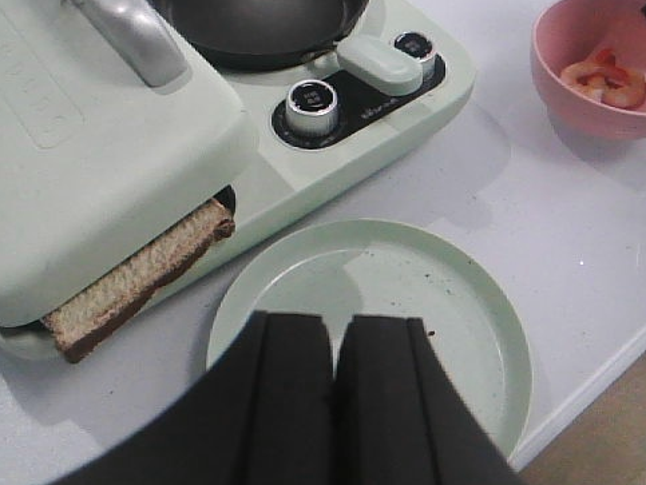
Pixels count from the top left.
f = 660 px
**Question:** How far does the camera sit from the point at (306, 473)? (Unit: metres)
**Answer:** Around 0.077 m.

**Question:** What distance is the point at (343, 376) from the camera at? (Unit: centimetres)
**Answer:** Around 10.1 cm.

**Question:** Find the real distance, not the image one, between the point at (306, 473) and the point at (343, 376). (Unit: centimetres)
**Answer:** Around 2.5 cm.

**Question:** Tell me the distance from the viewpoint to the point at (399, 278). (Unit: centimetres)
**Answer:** Around 43.2 cm.

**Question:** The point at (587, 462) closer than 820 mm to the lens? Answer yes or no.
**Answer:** No.

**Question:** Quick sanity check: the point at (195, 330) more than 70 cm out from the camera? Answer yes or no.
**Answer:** No.

